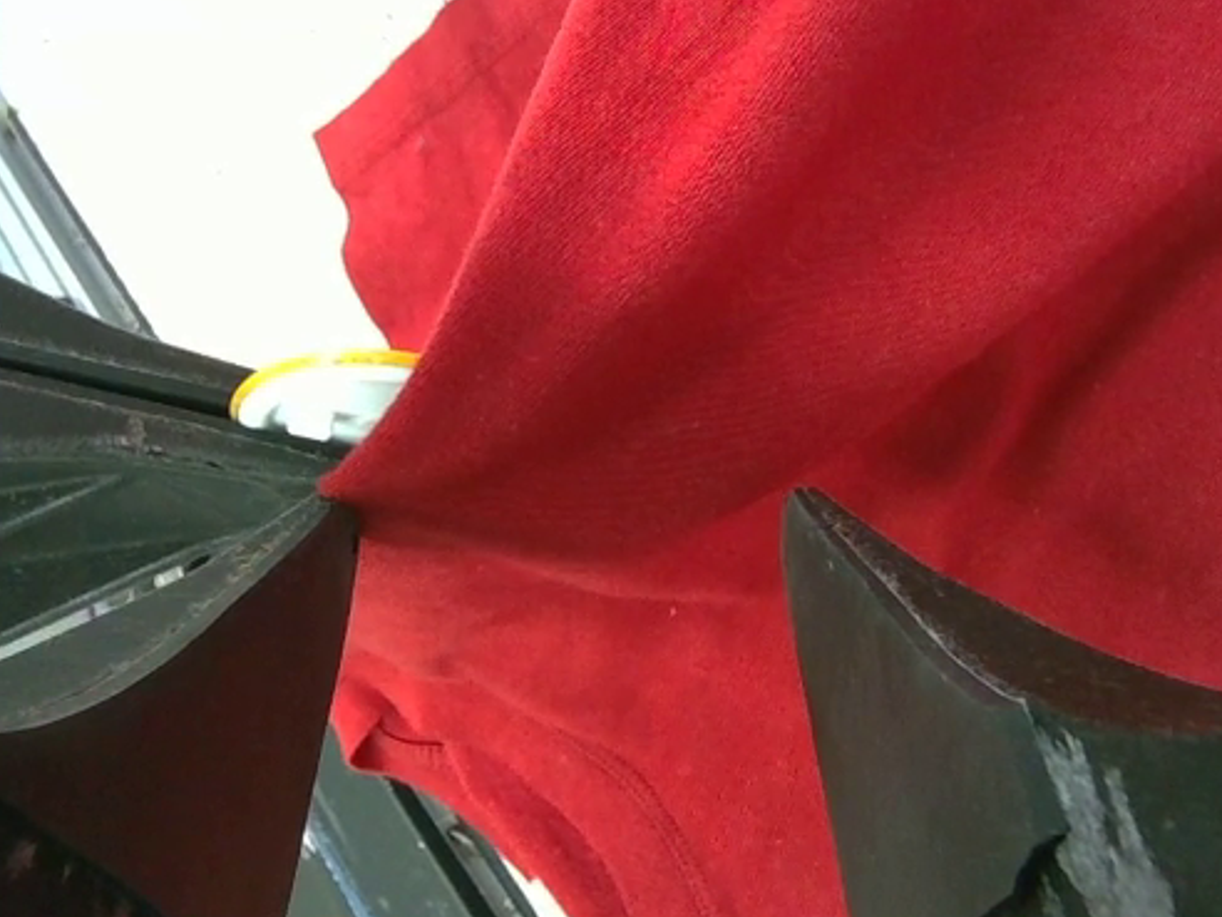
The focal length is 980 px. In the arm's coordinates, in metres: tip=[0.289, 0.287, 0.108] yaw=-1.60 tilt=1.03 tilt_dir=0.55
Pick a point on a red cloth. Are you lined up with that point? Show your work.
Red cloth: at (910, 155)
Spot straight below the gripper: (565, 511)
Offset right in the picture ≈ 0.040 m
Offset up in the picture ≈ 0.052 m
Picture right, in the arm's axes = (cos(yaw), sin(yaw)) = (cos(-1.60), sin(-1.60)) = (-0.029, -1.000)
Picture up, in the arm's axes = (-sin(yaw), cos(yaw)) = (1.000, -0.029)
Move = offset right * picture right + offset up * picture up = 0.040 * (-0.029, -1.000) + 0.052 * (1.000, -0.029) = (0.051, -0.042) m
Target = tip + move = (0.289, 0.287) + (0.051, -0.042) = (0.340, 0.245) m
Distance to move = sqrt(0.051^2 + (-0.042)^2) = 0.066 m
Lined up (within 0.02 m)? 0.066 >= 0.02, so no
